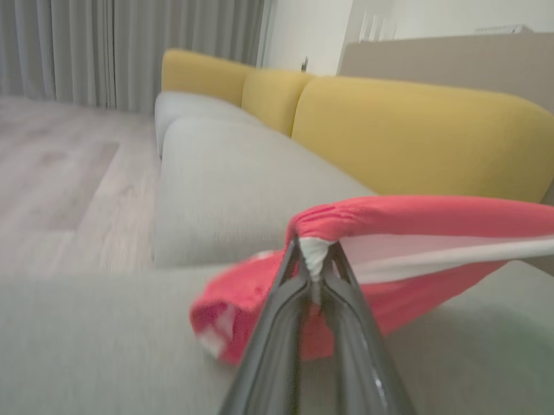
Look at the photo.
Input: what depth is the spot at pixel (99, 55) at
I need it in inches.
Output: Roughly 116.0 in.
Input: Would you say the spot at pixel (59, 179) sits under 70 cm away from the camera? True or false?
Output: False.
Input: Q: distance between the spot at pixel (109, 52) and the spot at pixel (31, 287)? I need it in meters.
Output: Roughly 3.425 m.
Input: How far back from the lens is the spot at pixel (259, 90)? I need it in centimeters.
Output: Roughly 210.7 cm.
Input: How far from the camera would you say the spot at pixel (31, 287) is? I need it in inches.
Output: Roughly 10.3 in.
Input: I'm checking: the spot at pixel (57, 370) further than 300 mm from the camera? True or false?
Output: False.
